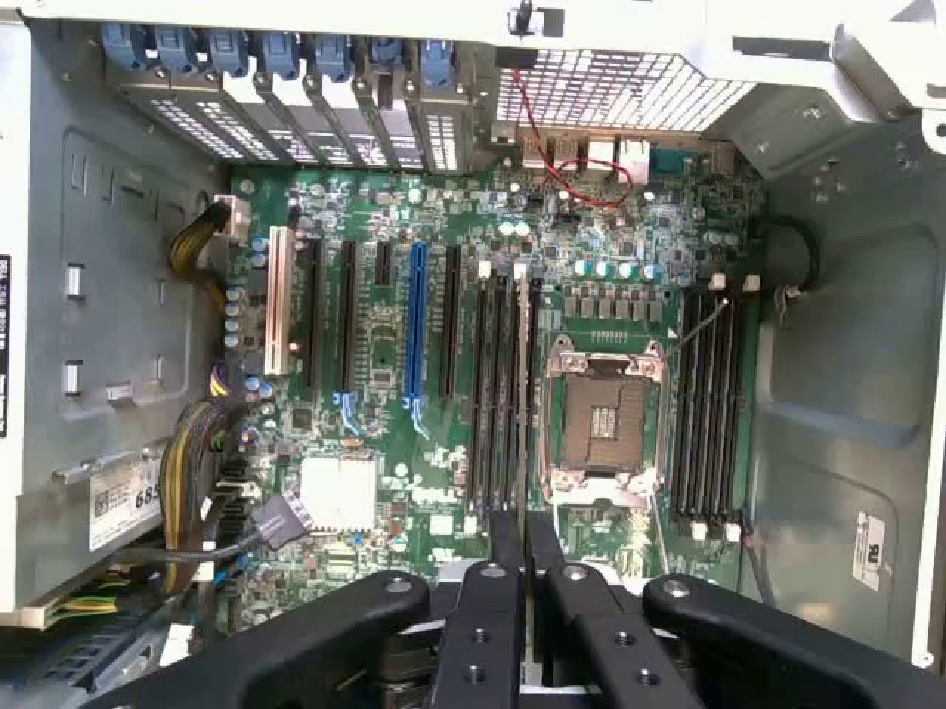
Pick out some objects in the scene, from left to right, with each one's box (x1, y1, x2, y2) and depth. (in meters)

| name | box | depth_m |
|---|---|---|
| black yellow cable bundle | [158, 397, 238, 594] | 0.268 |
| black yellow cable bundle | [169, 202, 231, 312] | 0.276 |
| black yellow cable bundle | [208, 365, 231, 397] | 0.312 |
| green motherboard | [225, 149, 764, 625] | 0.344 |
| metal expansion slot cover | [263, 227, 294, 375] | 0.329 |
| metal CPU socket | [562, 375, 647, 471] | 0.351 |

